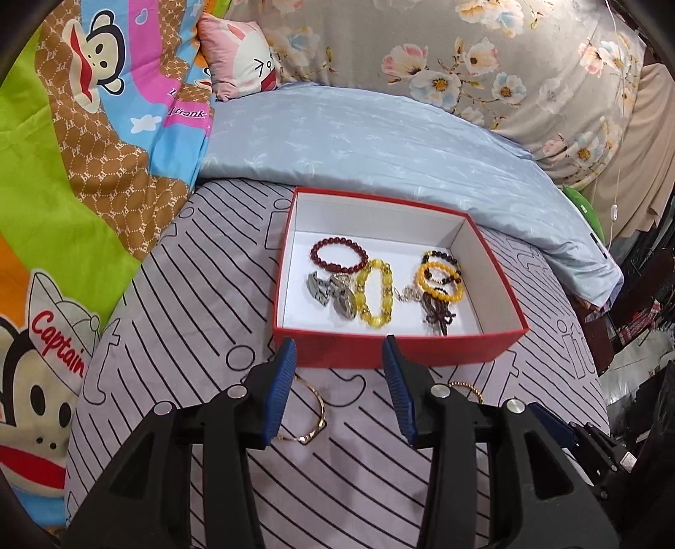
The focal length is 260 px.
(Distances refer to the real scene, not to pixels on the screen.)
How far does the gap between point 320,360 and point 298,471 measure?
94 millimetres

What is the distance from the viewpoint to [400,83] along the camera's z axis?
857 mm

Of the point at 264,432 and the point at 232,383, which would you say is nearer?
the point at 264,432

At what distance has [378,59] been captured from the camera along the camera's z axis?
0.773 metres

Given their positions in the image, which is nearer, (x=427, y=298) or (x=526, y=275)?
(x=427, y=298)

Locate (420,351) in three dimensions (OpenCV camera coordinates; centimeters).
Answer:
(6.7, 6.1, 19.4)

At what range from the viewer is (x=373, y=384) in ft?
0.695

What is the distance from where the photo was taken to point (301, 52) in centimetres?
76.0

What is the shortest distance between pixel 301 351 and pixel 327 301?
0.081 m

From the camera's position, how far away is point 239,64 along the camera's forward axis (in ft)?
1.935

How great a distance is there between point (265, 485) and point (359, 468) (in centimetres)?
7.4

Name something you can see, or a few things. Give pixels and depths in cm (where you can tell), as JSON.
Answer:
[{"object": "dark red bead bracelet", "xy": [337, 255]}, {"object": "gold beaded bracelet", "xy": [467, 386]}, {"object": "folded light blue quilt", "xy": [359, 143], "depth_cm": 48.9}, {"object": "gold bangle", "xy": [314, 415]}, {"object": "red box", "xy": [498, 346], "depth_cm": 20.6}, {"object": "cartoon monkey blanket", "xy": [85, 168]}]

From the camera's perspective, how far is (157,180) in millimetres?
325

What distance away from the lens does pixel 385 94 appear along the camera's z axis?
0.892m

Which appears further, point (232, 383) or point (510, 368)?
point (510, 368)

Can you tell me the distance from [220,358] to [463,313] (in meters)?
0.264

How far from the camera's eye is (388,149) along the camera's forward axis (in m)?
0.500

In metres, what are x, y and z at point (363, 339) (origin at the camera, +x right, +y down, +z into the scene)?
(0.017, 0.043, 0.170)
